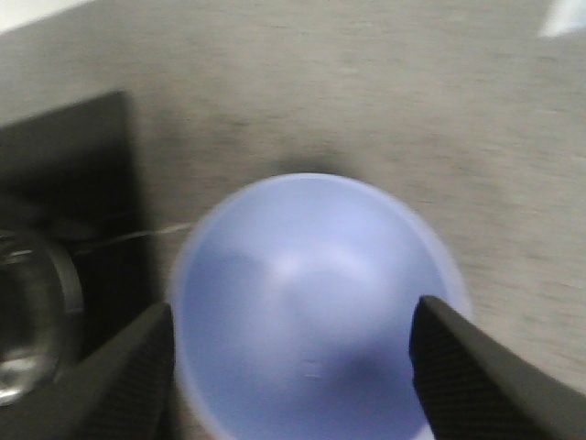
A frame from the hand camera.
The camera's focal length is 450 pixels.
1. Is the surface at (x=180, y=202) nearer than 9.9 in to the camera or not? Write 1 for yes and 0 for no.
0
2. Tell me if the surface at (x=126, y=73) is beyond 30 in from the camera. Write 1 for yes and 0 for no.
0
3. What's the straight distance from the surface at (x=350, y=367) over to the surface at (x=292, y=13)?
~11 in.
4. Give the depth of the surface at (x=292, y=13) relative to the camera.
~15 in.
